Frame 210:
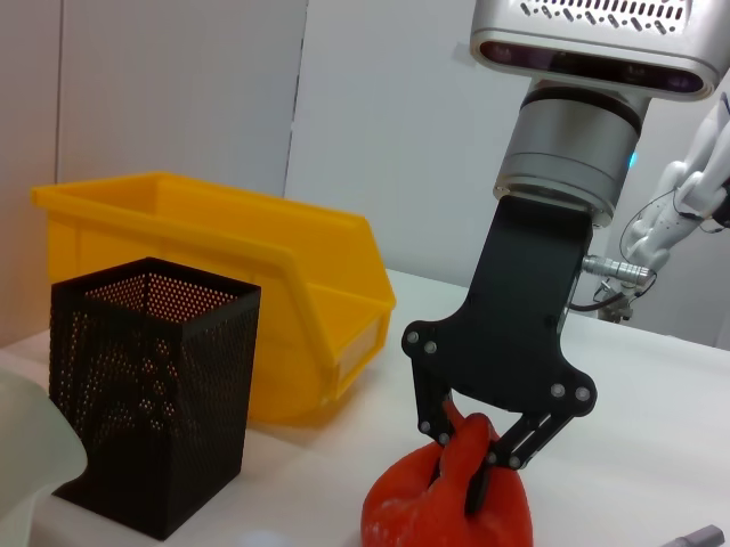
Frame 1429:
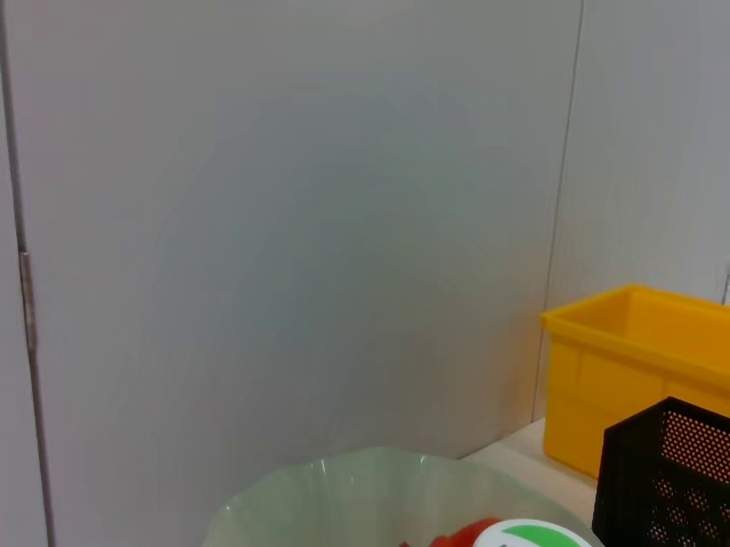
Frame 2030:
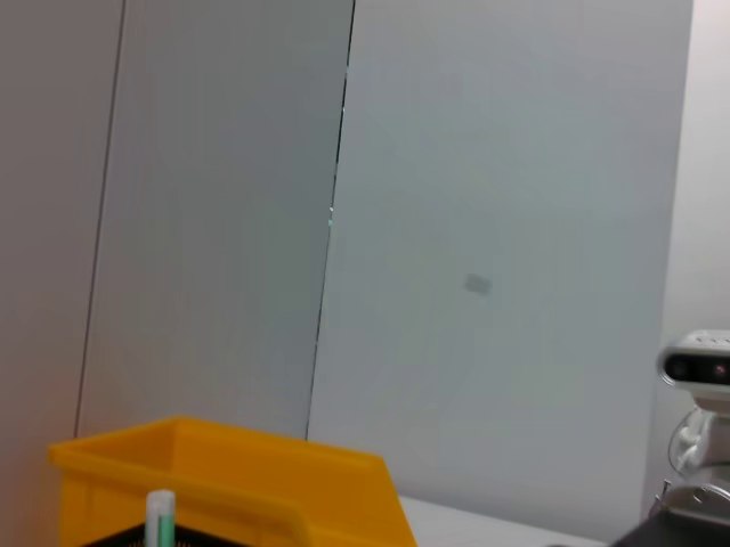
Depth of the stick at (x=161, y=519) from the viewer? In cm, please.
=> 36.1cm.
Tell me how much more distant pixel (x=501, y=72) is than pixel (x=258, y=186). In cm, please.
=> 11.7cm.
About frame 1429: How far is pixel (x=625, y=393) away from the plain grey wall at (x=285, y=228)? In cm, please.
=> 27.1cm.
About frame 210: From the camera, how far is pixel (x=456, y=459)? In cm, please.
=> 29.8cm.
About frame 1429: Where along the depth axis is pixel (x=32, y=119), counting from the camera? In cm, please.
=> 28.8cm.
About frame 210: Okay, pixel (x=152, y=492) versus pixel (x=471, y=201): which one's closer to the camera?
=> Pixel (x=152, y=492).
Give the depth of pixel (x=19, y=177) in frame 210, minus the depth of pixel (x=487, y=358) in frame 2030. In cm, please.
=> -35.5cm.
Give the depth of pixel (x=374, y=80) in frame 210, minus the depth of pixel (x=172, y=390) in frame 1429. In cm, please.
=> 46.9cm.
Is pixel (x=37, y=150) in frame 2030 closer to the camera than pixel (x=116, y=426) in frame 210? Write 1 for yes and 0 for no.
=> 0
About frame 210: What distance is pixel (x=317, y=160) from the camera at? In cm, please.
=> 87.5cm.
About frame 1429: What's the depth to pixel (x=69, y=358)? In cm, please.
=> 32.4cm.
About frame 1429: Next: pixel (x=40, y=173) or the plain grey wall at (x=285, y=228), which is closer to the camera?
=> Pixel (x=40, y=173).
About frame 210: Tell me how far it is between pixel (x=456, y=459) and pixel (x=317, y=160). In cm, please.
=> 62.7cm.
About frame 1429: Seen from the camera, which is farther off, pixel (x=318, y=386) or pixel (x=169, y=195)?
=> Pixel (x=318, y=386).
